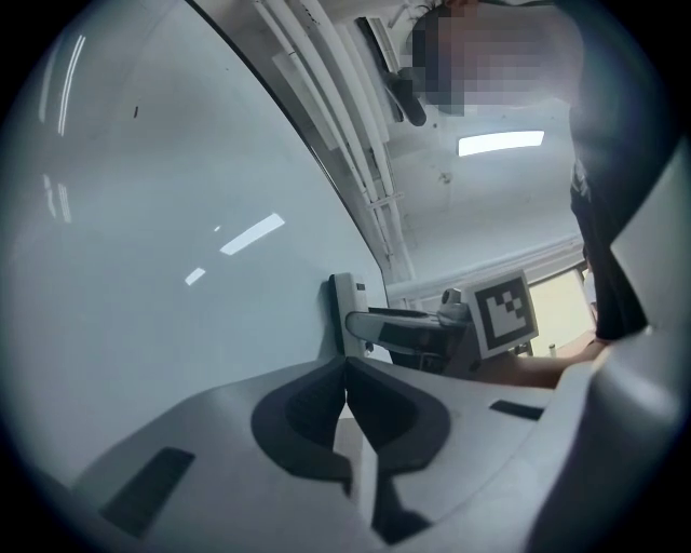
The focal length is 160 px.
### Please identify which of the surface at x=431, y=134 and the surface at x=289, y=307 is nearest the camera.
the surface at x=289, y=307

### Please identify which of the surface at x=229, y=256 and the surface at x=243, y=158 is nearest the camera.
the surface at x=229, y=256

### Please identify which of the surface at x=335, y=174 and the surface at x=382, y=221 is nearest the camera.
the surface at x=335, y=174

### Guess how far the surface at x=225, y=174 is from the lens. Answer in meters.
roughly 0.100 m

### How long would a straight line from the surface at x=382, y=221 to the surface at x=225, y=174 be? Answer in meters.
roughly 2.062 m

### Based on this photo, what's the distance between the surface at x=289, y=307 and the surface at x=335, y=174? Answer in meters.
roughly 1.943 m

